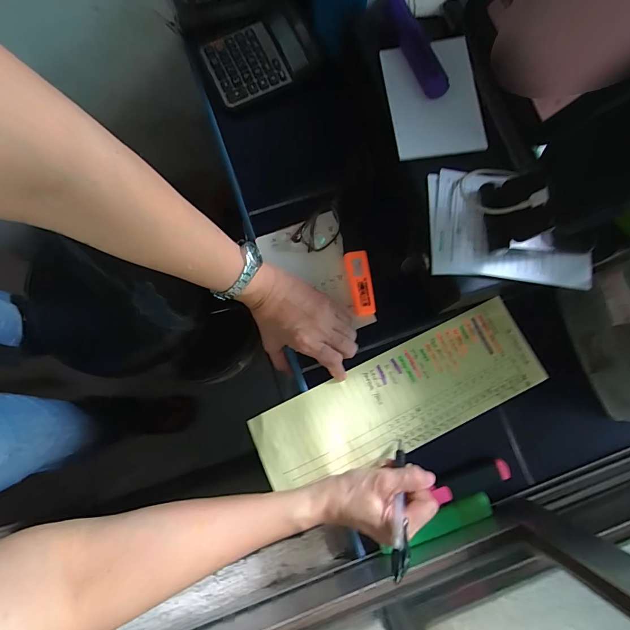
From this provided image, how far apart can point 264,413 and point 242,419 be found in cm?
77.7

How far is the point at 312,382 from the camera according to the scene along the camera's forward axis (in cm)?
40.9

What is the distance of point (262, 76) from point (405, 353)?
395 millimetres

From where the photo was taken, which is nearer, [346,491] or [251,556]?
[346,491]

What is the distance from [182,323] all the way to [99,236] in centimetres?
41.5

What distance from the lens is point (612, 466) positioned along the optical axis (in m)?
0.414

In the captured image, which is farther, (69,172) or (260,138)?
(260,138)

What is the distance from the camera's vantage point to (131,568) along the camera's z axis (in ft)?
0.931

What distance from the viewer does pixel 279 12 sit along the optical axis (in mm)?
469

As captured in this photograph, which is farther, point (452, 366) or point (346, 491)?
point (452, 366)

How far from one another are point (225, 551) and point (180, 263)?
24.3 centimetres

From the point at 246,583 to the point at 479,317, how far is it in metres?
0.393

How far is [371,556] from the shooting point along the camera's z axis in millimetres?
378

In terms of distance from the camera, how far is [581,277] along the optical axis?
33.4 cm

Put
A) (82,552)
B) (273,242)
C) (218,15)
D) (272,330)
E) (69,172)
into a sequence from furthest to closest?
(218,15), (273,242), (272,330), (82,552), (69,172)

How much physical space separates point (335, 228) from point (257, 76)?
8.98 inches

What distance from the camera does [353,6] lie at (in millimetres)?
405

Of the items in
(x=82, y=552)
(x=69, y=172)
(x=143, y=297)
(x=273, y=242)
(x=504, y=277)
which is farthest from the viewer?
(x=143, y=297)

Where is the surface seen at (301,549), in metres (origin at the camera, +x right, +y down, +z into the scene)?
(-0.015, 0.258, 0.399)

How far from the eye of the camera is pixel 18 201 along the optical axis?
193 mm

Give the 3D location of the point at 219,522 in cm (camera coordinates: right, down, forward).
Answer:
(-8.3, 18.1, 31.6)

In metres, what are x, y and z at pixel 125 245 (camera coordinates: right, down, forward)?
(-0.130, -0.048, 0.249)

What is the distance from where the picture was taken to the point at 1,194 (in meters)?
0.185
